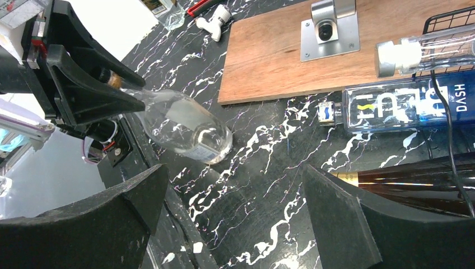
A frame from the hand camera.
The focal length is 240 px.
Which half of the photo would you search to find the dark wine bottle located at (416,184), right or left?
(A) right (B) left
A
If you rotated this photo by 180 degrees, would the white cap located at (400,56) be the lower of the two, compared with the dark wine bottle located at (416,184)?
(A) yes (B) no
A
